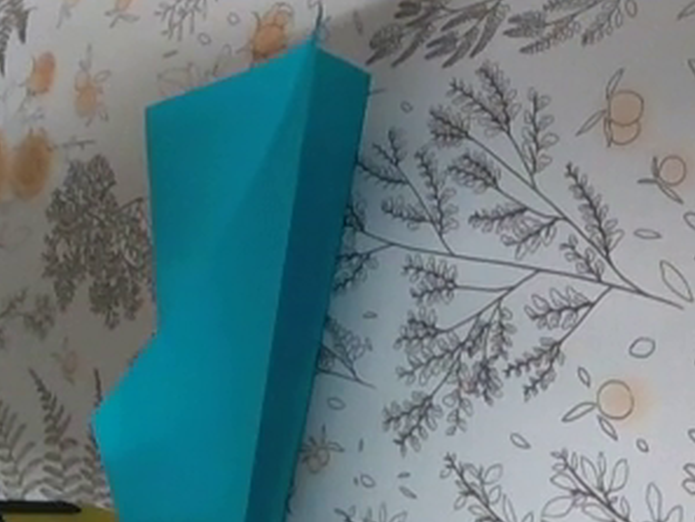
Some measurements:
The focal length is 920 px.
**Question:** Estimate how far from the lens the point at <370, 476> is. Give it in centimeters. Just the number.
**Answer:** 25.8

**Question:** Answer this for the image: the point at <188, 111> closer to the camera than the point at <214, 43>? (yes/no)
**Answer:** Yes

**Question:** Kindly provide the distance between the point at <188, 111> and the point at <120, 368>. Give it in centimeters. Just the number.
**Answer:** 13.8

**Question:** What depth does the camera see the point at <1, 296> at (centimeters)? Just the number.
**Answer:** 39.8

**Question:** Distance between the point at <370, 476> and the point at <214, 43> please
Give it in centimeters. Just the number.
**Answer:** 16.0

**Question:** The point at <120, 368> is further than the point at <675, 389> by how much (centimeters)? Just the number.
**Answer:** 13.6

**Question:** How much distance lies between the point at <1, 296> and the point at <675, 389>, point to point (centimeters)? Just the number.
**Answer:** 29.2

